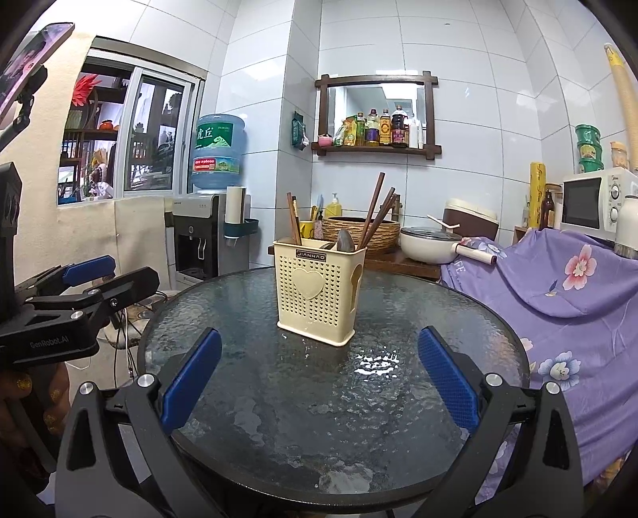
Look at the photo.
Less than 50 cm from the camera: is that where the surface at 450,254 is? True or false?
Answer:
false
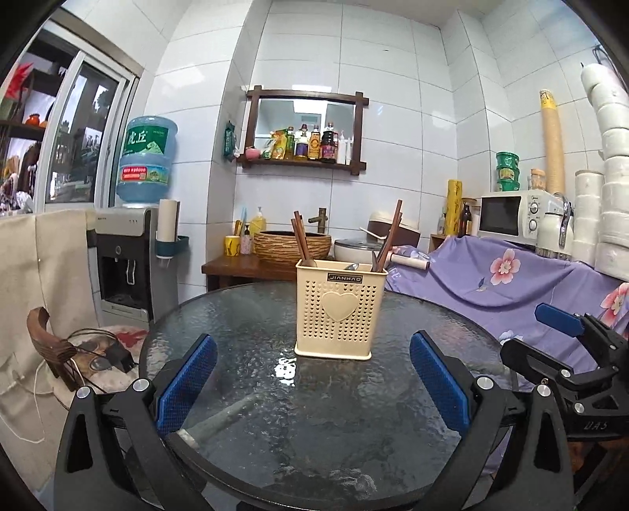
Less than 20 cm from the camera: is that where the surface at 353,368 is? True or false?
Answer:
false
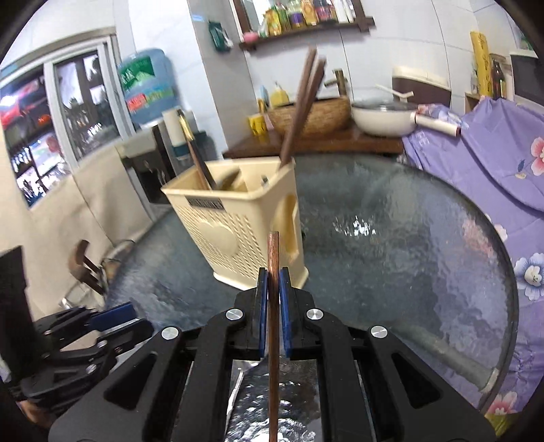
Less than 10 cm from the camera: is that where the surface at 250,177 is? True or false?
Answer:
false
